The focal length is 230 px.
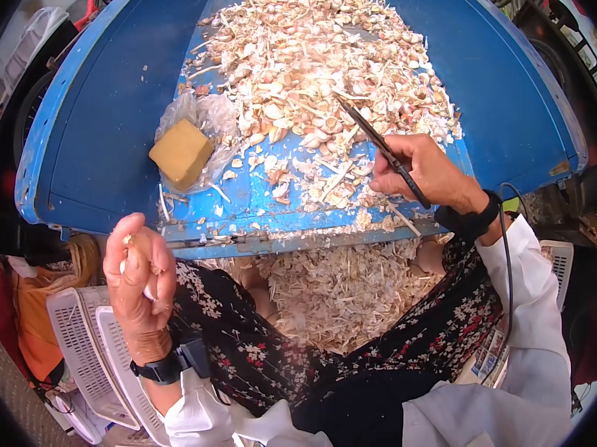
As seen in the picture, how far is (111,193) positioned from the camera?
0.744ft

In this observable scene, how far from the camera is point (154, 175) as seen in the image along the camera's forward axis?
13.19 inches

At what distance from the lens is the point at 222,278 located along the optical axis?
35.2 cm

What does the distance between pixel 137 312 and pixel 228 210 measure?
0.216 meters

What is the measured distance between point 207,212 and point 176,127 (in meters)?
0.157

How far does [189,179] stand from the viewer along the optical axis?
13.00 inches

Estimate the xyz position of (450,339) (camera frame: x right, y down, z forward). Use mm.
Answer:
(242, 189, 274)

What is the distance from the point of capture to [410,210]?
0.334m

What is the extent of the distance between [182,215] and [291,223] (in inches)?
7.08

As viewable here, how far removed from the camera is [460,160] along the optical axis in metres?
0.356

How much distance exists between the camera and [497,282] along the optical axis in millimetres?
216

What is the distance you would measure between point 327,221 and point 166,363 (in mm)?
292

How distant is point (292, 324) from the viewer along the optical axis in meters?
0.633

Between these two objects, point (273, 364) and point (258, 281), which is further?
point (258, 281)

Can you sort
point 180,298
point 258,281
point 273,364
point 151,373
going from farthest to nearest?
point 258,281 > point 273,364 > point 180,298 > point 151,373

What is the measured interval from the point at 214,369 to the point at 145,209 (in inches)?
10.40

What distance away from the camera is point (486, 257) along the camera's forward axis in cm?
22.7

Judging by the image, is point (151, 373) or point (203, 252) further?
point (203, 252)

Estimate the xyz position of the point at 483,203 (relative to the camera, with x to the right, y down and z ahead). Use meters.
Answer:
(0.206, -0.020, 0.193)

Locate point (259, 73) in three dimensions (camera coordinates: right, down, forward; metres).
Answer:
(-0.072, -0.273, 0.348)

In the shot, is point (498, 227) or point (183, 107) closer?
point (498, 227)

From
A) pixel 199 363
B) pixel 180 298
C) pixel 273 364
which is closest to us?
pixel 199 363

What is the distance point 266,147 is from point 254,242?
0.508ft
